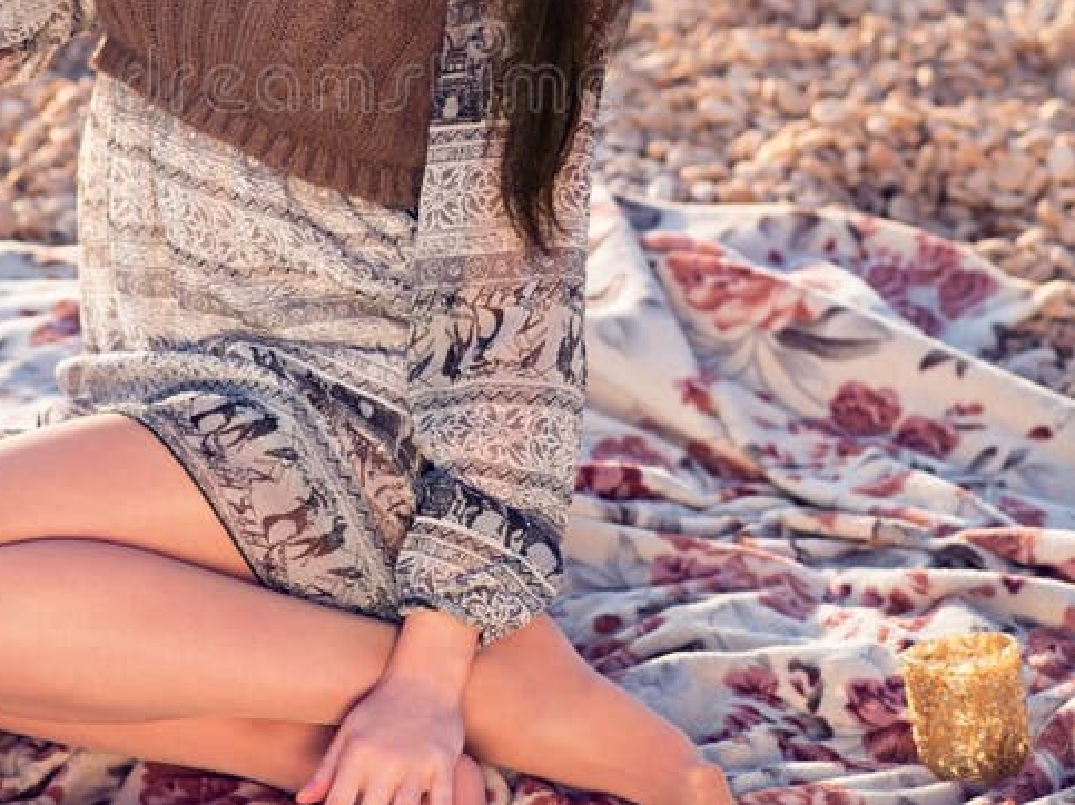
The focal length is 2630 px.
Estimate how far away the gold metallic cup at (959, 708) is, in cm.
284.6
